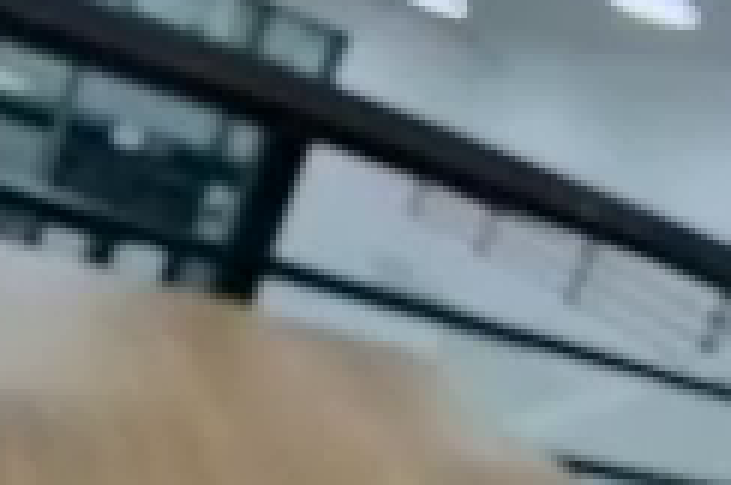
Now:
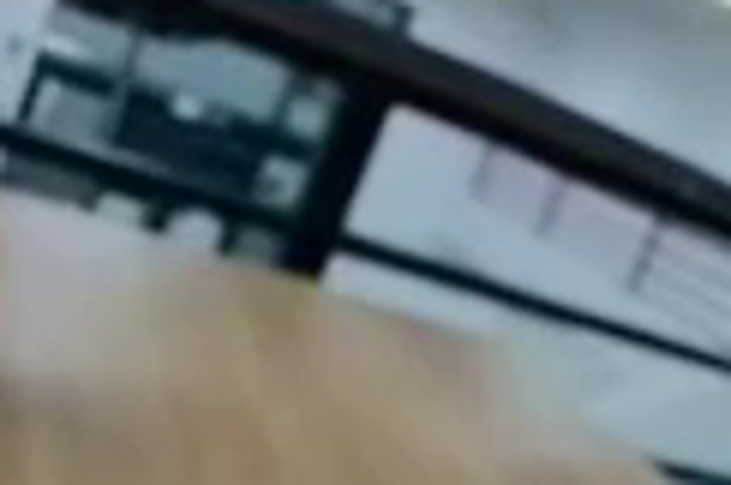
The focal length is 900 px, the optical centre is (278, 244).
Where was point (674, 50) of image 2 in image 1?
[601, 67]
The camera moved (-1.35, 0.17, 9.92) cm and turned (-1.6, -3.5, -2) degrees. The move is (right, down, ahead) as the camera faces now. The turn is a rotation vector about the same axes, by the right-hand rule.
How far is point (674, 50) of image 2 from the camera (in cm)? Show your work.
In image 1: (601, 67)
Lens distortion: too large to triangulate
Depth by eye ≈ 642.9 cm
